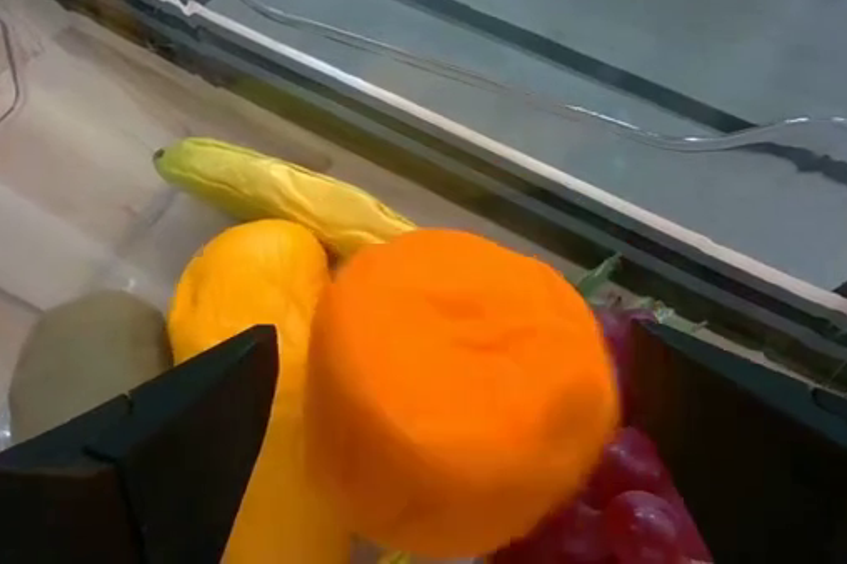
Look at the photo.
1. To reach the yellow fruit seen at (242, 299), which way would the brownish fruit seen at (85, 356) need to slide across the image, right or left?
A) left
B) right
B
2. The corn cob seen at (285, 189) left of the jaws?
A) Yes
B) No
A
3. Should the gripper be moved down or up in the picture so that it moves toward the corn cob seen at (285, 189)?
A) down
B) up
B
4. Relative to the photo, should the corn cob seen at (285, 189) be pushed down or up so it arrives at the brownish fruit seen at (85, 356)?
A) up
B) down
B
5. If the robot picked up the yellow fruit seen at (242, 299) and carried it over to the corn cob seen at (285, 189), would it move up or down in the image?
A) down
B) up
B
